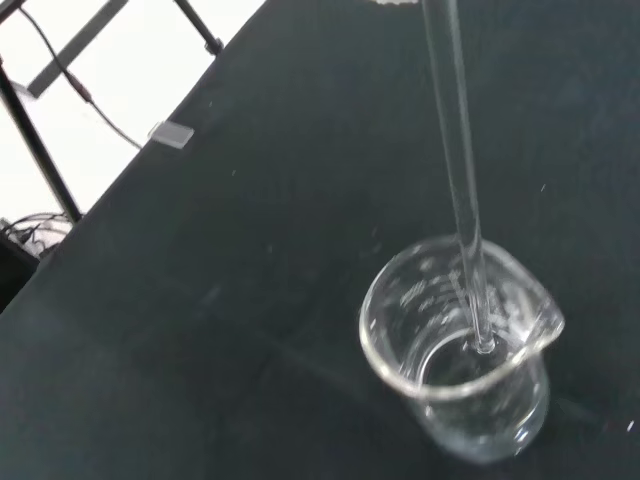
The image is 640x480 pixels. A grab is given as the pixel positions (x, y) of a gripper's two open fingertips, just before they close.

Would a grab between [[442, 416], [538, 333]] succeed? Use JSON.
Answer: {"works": false, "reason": "too_narrow"}

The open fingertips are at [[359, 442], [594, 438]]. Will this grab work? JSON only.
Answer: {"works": false, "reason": "slips"}

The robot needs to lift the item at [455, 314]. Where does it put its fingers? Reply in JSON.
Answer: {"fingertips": [[364, 376], [561, 297]]}

